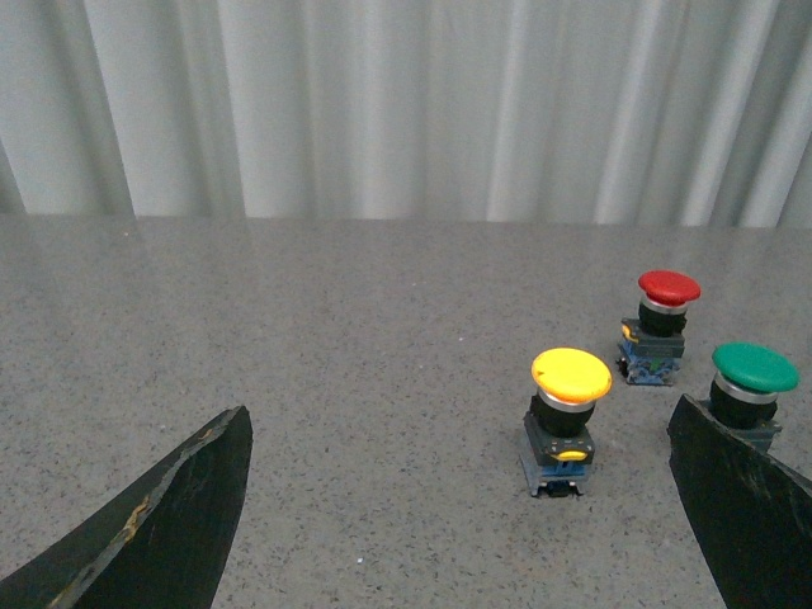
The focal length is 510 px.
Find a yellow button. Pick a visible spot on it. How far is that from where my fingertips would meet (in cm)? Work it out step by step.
Where the fingertips would meet: at (449, 418), depth ~ 10.2 cm
Yellow button: at (571, 374), depth ~ 24.9 cm
Ahead = object depth - fingertip depth = 24.9 - 10.2 = 14.7 cm
Right of the fingertips ~ 7.3 cm
Down from the fingertips ~ 1.0 cm
Straight-line distance = sqrt(ahead**2 + right**2 + down**2) = sqrt(14.7**2 + 7.3**2 + 1.0**2) = 16.4 cm
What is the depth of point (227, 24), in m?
0.555
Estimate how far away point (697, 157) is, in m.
0.625
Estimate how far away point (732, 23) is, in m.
0.552
